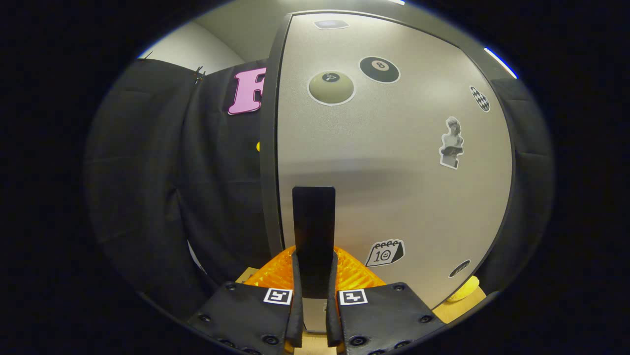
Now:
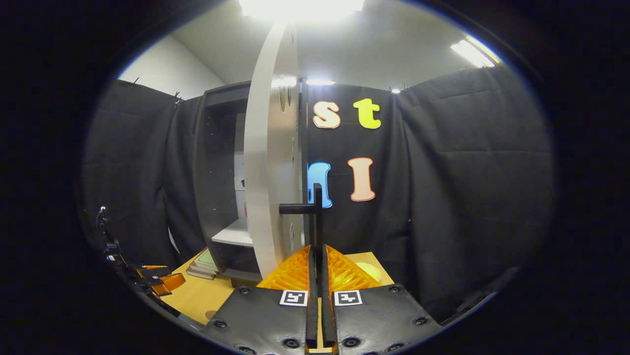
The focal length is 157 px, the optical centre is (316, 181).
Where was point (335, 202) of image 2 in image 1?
hidden
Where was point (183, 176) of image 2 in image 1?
[208, 169]
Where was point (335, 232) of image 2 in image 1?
hidden
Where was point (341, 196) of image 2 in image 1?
hidden
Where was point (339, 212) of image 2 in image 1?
hidden
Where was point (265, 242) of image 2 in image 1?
moved
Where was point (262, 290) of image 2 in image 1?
on the gripper
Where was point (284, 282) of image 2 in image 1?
on the gripper
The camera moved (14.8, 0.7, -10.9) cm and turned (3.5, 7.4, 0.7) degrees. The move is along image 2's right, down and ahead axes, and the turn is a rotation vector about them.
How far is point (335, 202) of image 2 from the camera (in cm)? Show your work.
Match in image 1: hidden, so can't triangulate
Estimated depth ≈ 37.6 cm
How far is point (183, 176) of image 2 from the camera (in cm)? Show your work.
Match in image 1: (208, 169)
Lens distortion: too large to triangulate
Estimated depth ≈ 37.1 cm
